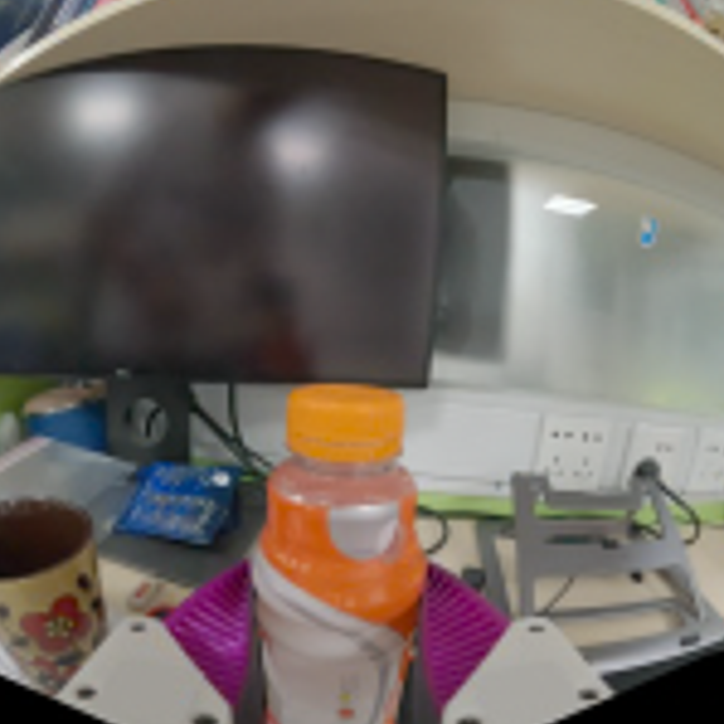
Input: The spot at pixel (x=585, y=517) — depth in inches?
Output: 17.8 in
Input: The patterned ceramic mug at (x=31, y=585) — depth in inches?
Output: 5.7 in
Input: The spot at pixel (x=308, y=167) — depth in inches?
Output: 17.0 in
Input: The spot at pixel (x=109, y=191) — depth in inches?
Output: 15.1 in
